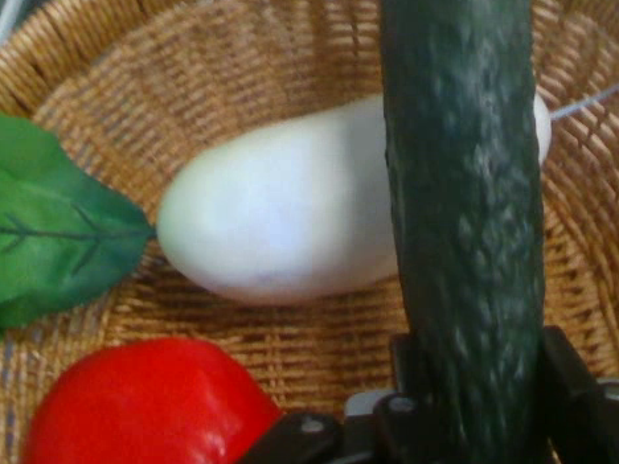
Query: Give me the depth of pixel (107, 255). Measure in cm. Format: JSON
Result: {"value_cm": 24.5}
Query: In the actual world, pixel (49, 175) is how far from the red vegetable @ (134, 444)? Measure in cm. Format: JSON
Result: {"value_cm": 8.2}
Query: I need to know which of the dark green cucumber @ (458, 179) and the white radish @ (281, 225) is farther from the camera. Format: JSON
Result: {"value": "white radish"}
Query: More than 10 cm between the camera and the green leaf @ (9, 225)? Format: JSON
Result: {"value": true}
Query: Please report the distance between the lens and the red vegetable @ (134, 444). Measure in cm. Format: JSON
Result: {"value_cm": 21.4}
